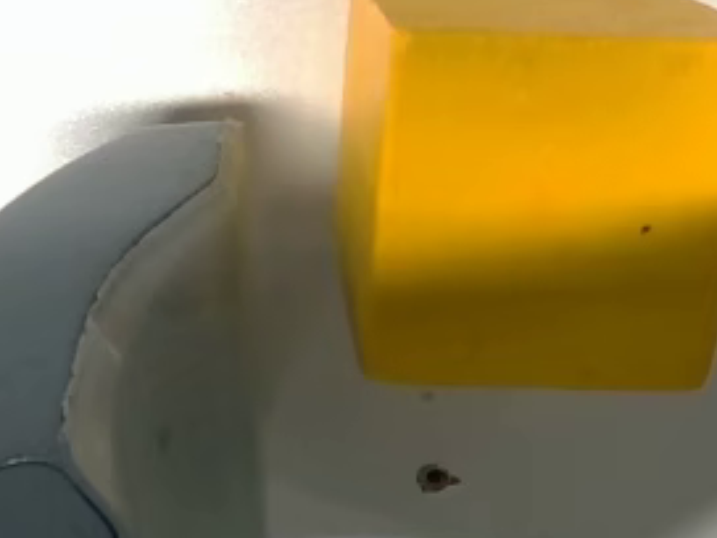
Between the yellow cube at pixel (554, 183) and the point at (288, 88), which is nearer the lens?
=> the yellow cube at pixel (554, 183)
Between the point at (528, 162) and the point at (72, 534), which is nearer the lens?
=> the point at (72, 534)
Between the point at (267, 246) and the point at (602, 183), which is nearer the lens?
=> the point at (602, 183)
